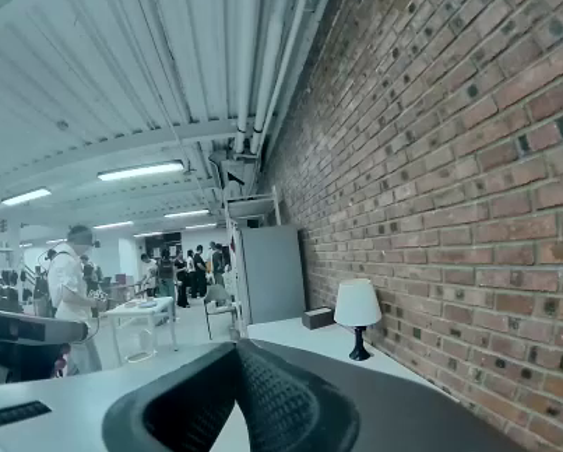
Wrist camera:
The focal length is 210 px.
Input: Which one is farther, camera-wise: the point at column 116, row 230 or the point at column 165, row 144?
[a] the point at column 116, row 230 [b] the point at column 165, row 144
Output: a
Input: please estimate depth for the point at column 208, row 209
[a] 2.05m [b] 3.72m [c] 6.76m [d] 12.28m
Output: b
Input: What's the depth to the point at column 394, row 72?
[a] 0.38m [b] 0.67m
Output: b
